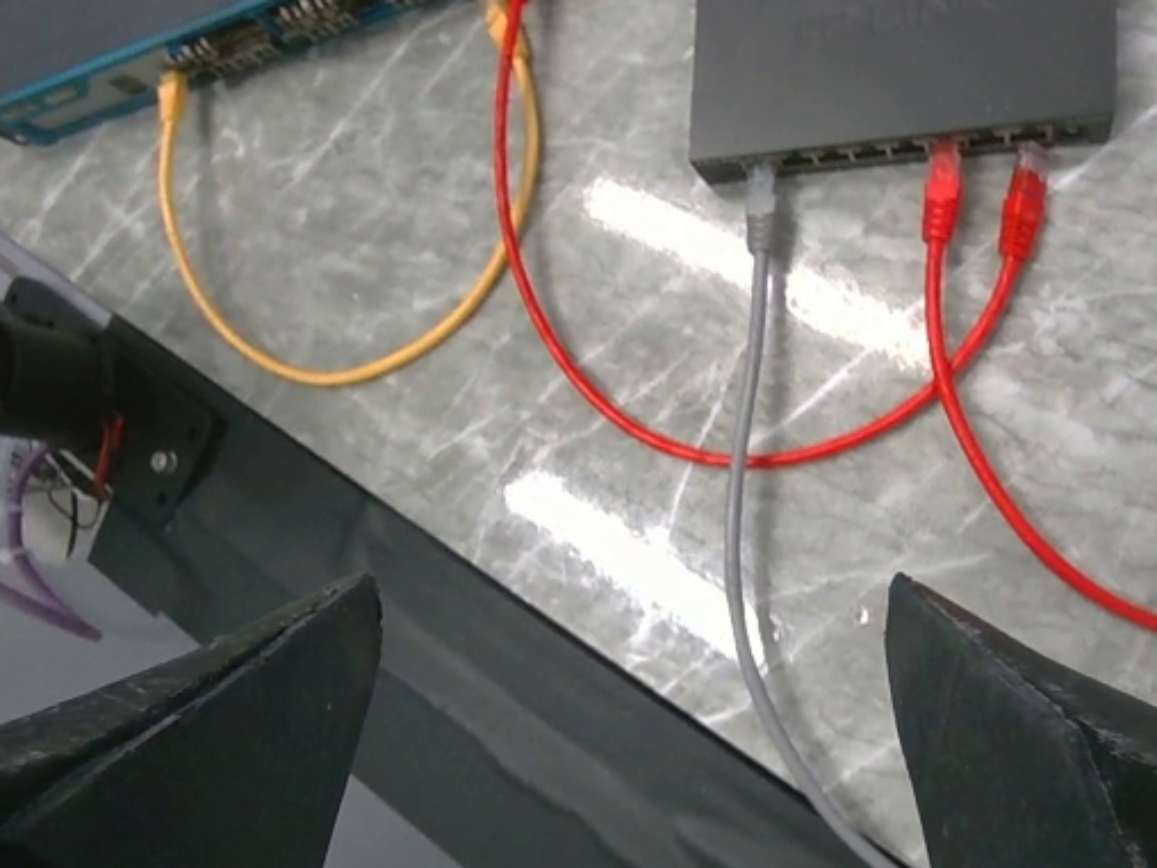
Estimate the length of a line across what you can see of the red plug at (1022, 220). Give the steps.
True size ~ 4.4 cm
Edge pixels: (1017, 260), (1032, 147)
Size in the image = sqrt((1032 - 1017)**2 + (260 - 147)**2) = 114 px
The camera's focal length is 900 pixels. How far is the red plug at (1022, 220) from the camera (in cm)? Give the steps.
Distance from the camera = focal length * true size / size in the image = 900 * 4.4 / 114 = 34.7 cm
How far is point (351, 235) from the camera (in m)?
0.46
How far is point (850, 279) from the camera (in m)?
0.36
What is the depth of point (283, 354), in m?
0.47
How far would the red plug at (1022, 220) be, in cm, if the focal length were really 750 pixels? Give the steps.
Distance from the camera = focal length * true size / size in the image = 750 * 4.4 / 114 = 28.9 cm
